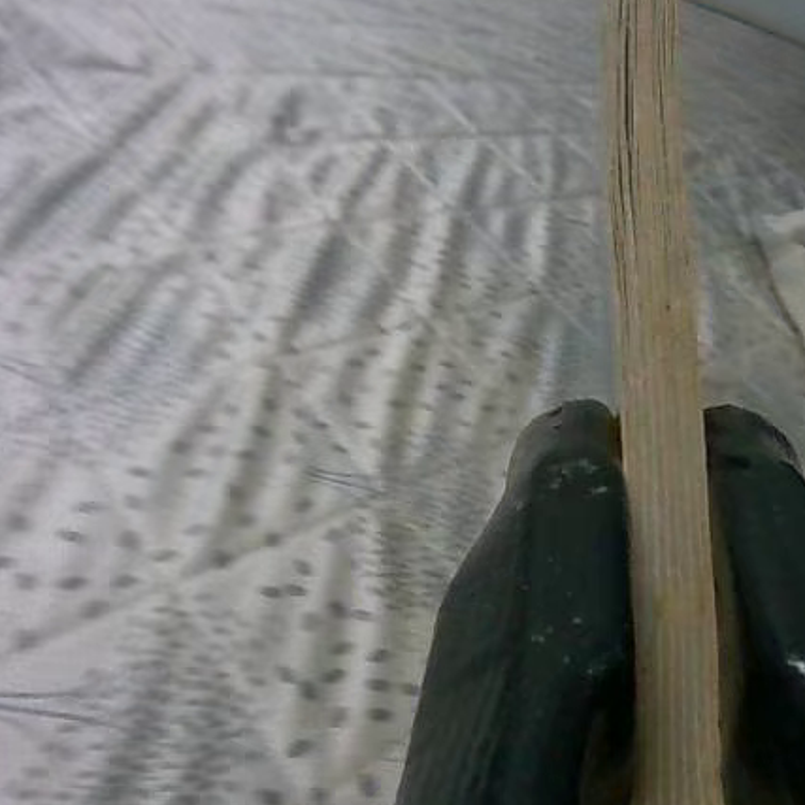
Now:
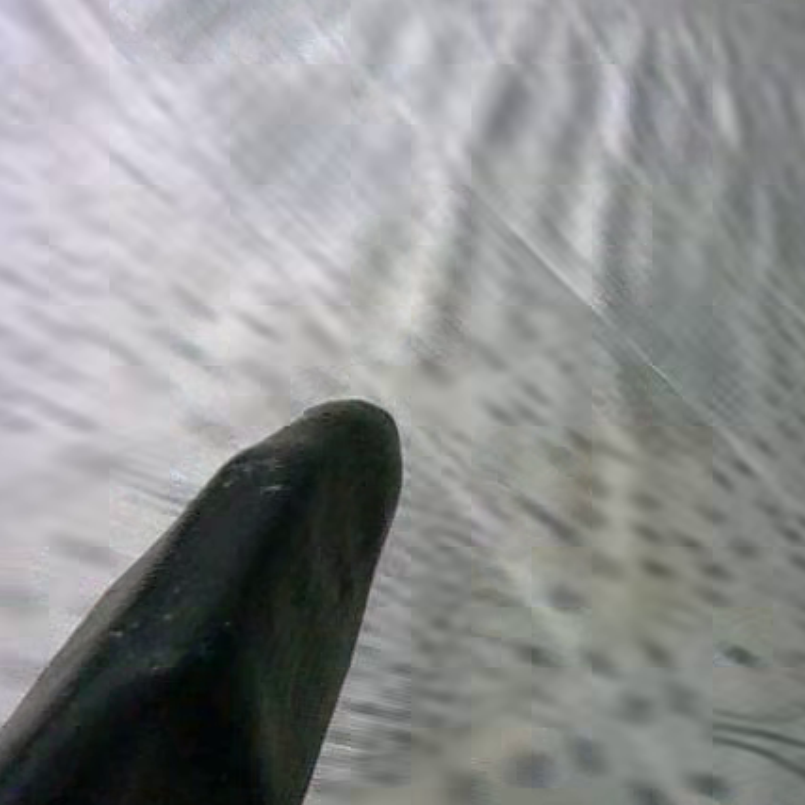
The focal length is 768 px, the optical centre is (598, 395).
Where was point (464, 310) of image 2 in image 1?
[251, 492]
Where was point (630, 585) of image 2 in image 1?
[354, 731]
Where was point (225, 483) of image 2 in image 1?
on the gripper
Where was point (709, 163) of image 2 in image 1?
[509, 301]
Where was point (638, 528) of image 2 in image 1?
[370, 681]
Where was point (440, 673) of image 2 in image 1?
out of view
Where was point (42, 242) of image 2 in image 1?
out of view
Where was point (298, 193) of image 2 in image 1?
[116, 390]
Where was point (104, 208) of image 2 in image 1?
out of view
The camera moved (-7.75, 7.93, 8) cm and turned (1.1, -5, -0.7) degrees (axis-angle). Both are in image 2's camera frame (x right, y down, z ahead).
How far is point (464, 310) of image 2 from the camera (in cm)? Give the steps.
In image 1: (251, 492)
Lens distortion: small
With the camera's turn undone = (251, 492) rotated by (-1.1, 5, 0.7) degrees = (327, 500)
Shift in y = 500 - 310 = 190 px
Pixels from centre = 500 - 395 = 105 px
Depth = (focal length · move down - pixels from centre · move ahead) / shift = (768 · 7.93 - 105 · 8) / 190 = (6090.24 - 840) / 190 = 5250.24 / 190 = 27.6 cm
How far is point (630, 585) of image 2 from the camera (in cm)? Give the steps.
In image 1: (354, 731)
Lens distortion: small
With the camera's turn undone = (354, 731) rotated by (-1.1, 5, 0.7) degrees = (420, 738)
Shift in x = 420 - 630 = -210 px
Pixels from centre = 420 - 598 = -178 px
Depth = (focal length · move right - pixels from centre · move ahead) / shift = (768 · (-7.75) - (-178) · 8) / (-210) = (-5952 - (-1424)) / (-210) = -4528 / (-210) = 21.6 cm
